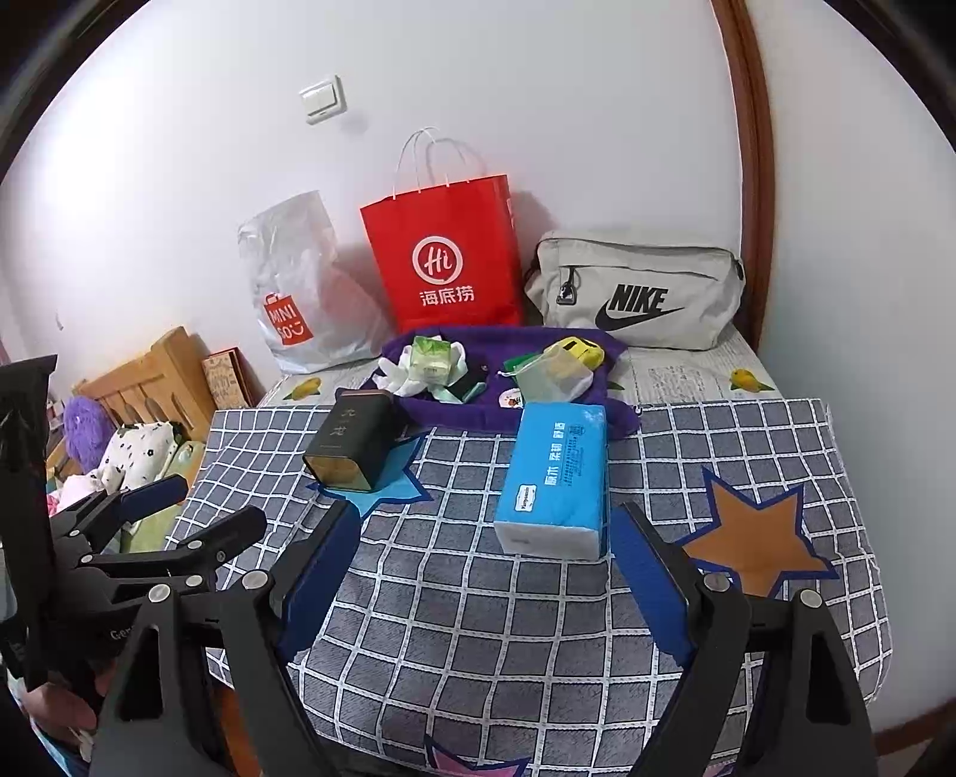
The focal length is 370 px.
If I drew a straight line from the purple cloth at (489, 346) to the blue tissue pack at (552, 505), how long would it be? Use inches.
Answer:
Somewhere around 14 inches.
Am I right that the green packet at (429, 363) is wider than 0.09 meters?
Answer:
Nope
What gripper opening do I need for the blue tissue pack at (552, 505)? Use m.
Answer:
I'd put it at 0.09 meters.
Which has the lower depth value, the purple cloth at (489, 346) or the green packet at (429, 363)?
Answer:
The green packet is closest.
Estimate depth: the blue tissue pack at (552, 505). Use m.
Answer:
0.29 meters, roughly.
